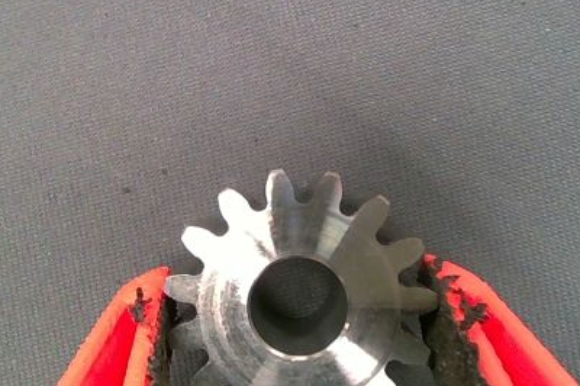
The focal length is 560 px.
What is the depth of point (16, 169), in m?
0.109
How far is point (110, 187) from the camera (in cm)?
10.9
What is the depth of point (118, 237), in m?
0.108
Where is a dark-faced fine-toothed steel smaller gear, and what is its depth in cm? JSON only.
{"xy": [297, 367], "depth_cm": 8.2}
